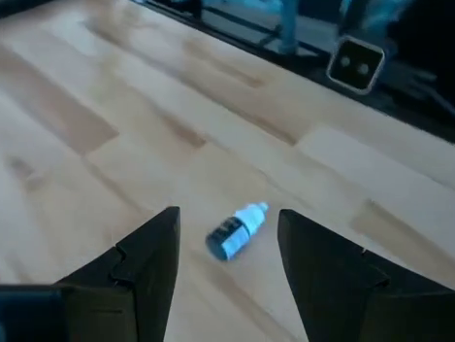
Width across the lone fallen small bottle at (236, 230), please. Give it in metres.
0.021m
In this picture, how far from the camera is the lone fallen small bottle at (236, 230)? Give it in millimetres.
215mm
